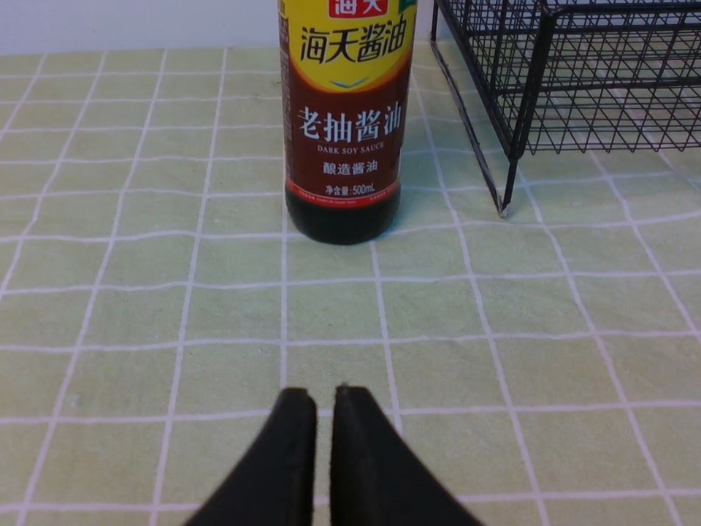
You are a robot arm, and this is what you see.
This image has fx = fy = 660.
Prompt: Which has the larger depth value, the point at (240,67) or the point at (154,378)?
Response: the point at (240,67)

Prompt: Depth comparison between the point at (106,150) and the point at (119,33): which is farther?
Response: the point at (119,33)

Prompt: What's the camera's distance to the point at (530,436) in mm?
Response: 273 mm

